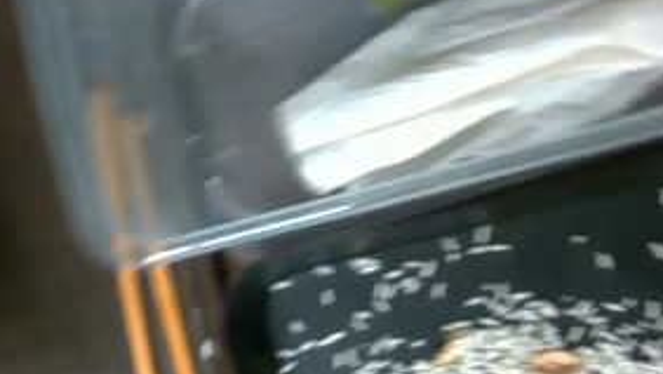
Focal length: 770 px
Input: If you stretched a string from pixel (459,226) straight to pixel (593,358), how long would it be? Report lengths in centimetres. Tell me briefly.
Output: About 7.1 centimeters, straight-line.
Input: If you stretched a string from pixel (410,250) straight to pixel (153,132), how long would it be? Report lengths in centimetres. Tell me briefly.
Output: About 11.0 centimeters, straight-line.
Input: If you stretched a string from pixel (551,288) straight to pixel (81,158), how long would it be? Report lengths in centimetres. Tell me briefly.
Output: About 18.4 centimeters, straight-line.
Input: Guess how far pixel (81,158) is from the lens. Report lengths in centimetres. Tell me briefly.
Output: Depth: 21.0 centimeters.
